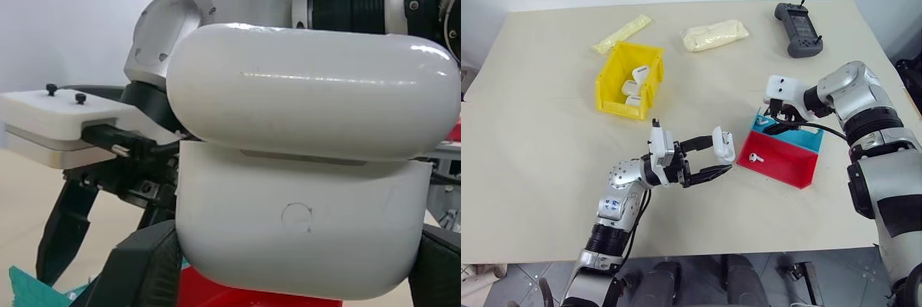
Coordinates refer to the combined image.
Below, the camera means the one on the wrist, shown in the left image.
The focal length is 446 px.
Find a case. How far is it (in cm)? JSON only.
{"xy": [303, 172], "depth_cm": 8.6}
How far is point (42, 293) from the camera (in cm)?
25.4
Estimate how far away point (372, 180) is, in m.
0.084
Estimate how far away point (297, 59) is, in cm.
7.6
